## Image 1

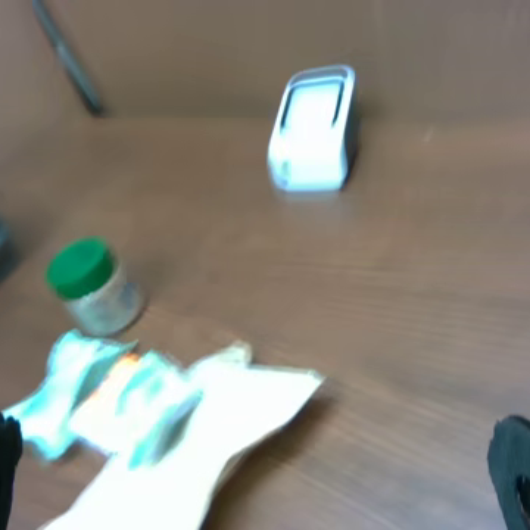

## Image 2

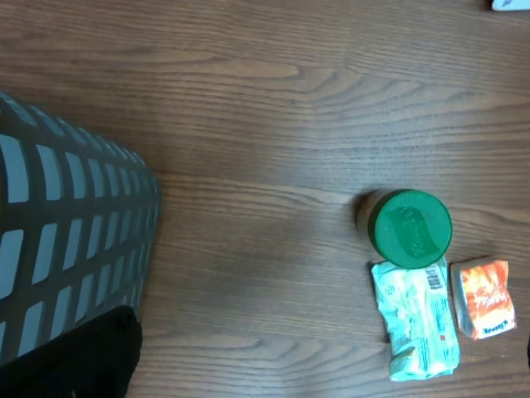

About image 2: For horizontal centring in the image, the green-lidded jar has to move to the left.
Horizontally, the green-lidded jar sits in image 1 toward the left.
